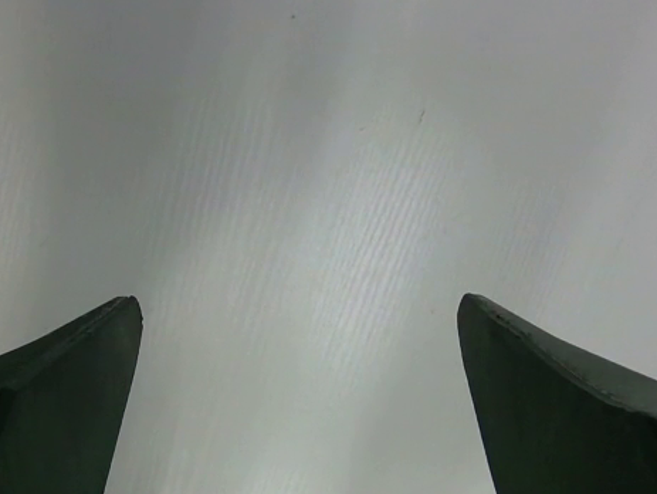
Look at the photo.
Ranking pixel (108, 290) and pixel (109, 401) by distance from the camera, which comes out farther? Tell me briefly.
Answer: Of pixel (108, 290) and pixel (109, 401), the one farther from the camera is pixel (108, 290).
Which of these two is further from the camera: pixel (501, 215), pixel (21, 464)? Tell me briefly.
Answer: Of pixel (501, 215) and pixel (21, 464), the more remote from the camera is pixel (501, 215).
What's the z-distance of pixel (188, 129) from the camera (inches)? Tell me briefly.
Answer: Pixel (188, 129) sits 10.6 inches from the camera.
